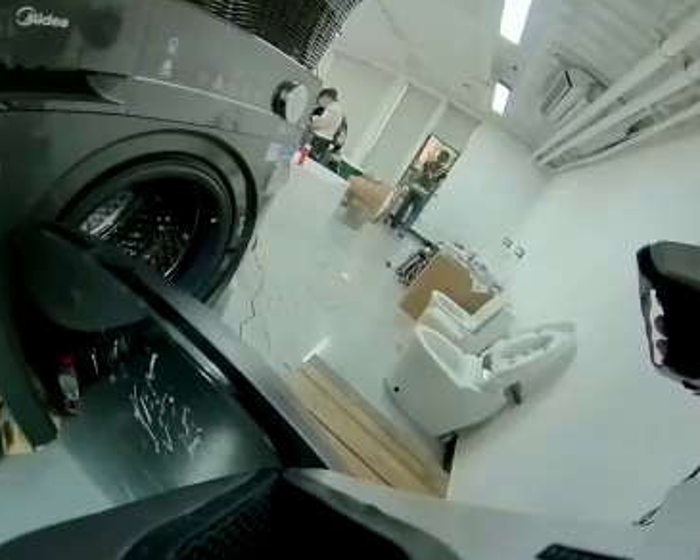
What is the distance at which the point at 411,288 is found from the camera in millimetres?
2786

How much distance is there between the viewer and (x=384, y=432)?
131.7 cm

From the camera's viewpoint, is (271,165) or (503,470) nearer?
(271,165)

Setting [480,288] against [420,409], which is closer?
[420,409]

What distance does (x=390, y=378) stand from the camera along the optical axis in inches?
69.01

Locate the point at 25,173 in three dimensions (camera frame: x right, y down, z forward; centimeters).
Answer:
(-29.2, -12.1, 16.5)

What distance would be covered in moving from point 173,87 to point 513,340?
72.98 inches

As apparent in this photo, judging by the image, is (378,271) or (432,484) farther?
(378,271)

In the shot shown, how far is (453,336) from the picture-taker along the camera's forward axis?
2.058 meters

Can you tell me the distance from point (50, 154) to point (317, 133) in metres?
3.611

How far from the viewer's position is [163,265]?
0.570 m

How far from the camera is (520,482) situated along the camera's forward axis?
3.176ft

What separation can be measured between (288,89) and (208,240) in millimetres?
321

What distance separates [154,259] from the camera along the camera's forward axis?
1.842ft

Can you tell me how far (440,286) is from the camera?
2645mm

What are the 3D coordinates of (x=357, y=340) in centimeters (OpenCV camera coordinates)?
(6.0, 40.6, 196.6)

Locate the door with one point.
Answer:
(173, 357)

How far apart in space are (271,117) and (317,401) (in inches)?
43.24
